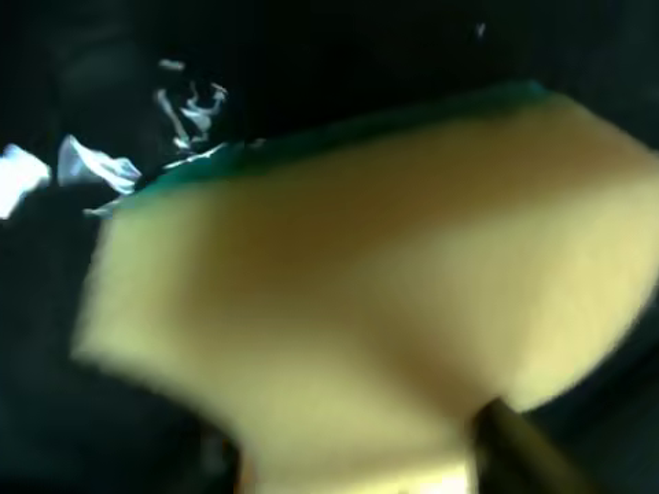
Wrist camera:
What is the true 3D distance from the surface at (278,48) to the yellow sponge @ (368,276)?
The distance is about 4 cm.
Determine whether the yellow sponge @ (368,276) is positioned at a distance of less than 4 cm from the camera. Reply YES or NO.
NO
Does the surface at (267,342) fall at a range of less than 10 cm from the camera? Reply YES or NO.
YES
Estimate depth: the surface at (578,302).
It's roughly 8 cm from the lens.
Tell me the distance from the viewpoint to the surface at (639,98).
Approximately 8 cm.
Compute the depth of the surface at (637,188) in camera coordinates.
Approximately 7 cm.
